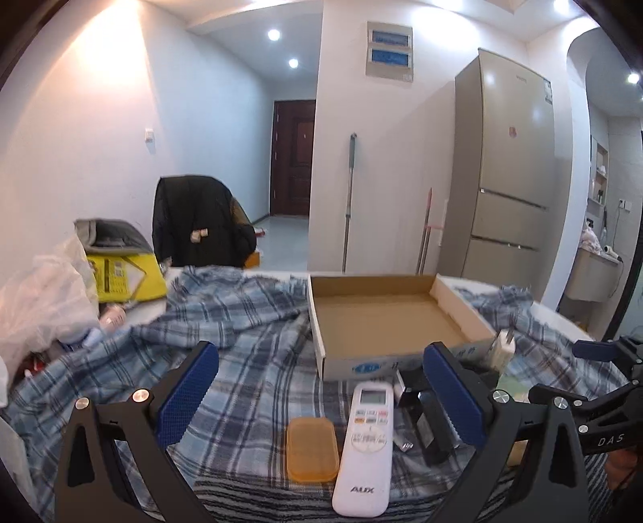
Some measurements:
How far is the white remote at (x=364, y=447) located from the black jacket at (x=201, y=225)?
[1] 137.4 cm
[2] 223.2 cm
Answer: 1
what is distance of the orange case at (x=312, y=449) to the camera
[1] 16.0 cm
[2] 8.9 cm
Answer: 1
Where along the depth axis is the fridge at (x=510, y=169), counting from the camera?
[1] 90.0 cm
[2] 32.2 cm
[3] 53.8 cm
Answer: 1
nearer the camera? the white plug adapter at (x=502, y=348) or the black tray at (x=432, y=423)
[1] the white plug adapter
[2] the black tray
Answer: 2
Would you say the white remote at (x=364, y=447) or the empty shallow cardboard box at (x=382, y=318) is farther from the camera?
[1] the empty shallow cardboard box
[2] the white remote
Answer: 1
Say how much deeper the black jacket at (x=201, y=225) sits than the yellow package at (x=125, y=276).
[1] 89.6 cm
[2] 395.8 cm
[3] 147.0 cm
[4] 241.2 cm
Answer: 1
